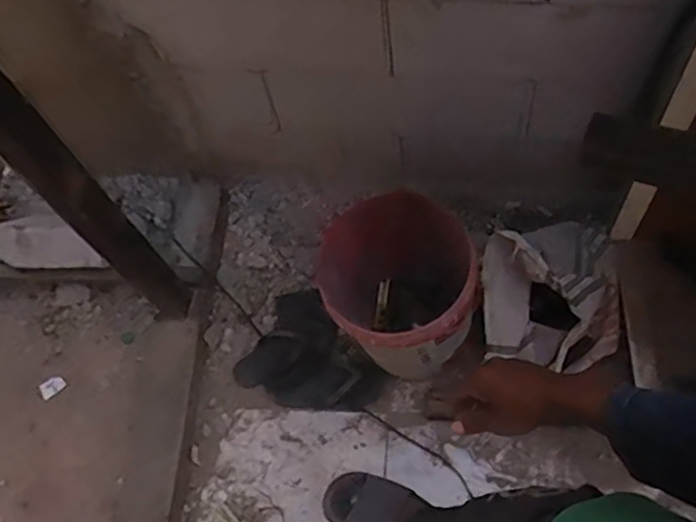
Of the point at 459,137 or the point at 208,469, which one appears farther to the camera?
the point at 459,137

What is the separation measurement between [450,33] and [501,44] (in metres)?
0.111

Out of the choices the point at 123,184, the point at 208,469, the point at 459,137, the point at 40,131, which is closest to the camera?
the point at 40,131

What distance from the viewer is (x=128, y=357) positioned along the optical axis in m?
1.638

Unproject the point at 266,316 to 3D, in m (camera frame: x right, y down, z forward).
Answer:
(-0.192, 0.136, 1.604)

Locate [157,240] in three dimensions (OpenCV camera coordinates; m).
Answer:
(-0.464, -0.050, 1.692)

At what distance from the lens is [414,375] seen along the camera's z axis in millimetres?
1475

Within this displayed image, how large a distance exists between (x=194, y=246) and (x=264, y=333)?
30.3cm

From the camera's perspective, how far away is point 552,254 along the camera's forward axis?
1541mm

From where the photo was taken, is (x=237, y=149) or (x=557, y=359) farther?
(x=237, y=149)

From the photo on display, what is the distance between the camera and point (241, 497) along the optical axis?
1438mm

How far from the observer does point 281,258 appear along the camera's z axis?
5.560 ft

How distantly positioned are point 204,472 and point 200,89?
0.872 metres

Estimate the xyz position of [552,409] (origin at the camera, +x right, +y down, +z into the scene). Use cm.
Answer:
(18.5, 13.5, 55.4)

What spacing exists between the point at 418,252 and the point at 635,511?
86.0 cm

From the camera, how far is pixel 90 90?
160.1 cm

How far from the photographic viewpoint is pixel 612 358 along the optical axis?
1.370m

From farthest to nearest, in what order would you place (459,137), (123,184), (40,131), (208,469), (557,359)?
1. (123,184)
2. (459,137)
3. (208,469)
4. (557,359)
5. (40,131)

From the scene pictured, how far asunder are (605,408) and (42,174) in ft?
3.039

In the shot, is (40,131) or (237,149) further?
(237,149)

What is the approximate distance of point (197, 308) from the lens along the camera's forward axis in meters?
1.647

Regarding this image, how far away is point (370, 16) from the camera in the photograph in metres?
1.340

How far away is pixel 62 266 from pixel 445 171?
3.160 ft
